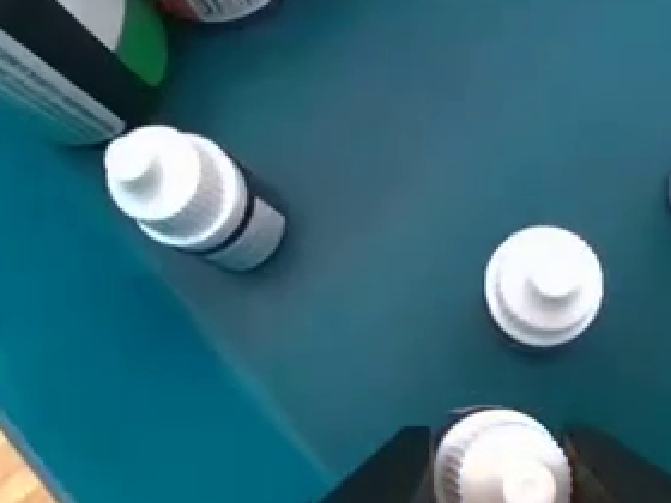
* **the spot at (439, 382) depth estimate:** 14.4cm
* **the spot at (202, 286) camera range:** 15.5cm
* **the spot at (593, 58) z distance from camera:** 14.8cm
